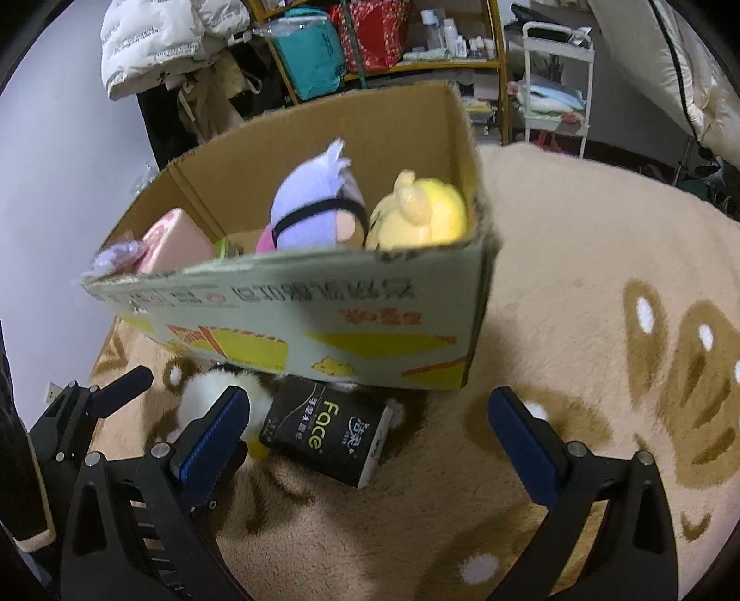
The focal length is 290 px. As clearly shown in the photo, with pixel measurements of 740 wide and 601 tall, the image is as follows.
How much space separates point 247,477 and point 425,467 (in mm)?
113

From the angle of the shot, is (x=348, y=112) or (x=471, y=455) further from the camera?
(x=348, y=112)

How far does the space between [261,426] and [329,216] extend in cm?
11.7

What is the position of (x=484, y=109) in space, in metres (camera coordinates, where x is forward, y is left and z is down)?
(0.693, -0.366, -0.629)

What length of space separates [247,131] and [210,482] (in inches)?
8.49

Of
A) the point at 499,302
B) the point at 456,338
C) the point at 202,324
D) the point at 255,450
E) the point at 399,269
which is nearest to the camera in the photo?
the point at 399,269

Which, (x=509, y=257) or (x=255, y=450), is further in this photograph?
(x=509, y=257)

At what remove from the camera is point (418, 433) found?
14.2cm

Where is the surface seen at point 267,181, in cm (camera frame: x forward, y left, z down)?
(20.8, 8.4, -10.3)

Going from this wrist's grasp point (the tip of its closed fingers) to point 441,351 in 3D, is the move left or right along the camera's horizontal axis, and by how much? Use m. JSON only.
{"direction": "right", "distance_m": 0.026}

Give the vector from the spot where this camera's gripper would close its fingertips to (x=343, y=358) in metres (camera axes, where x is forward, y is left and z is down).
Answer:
(-0.008, 0.012, -0.014)

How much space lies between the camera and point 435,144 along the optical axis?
161 millimetres

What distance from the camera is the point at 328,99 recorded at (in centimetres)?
14.7

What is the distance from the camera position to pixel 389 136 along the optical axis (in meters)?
0.164

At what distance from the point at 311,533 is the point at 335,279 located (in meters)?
0.149

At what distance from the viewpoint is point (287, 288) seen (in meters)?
0.078

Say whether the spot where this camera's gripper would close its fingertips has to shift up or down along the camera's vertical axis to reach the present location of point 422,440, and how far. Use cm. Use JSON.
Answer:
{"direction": "down", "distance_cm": 3.5}

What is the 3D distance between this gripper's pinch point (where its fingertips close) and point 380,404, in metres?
0.015

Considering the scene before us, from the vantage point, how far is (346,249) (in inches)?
2.47

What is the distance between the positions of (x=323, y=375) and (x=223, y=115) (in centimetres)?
100.1

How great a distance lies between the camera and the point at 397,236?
11.3cm

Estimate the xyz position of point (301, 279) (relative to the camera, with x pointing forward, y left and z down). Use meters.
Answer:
(0.072, 0.017, -0.007)

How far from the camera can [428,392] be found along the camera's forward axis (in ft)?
0.501

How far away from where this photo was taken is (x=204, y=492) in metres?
0.061

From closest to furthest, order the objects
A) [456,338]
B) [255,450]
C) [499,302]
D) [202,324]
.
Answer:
[456,338] → [202,324] → [255,450] → [499,302]

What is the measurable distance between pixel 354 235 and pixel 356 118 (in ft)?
0.312

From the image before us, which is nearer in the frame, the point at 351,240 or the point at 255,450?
the point at 351,240
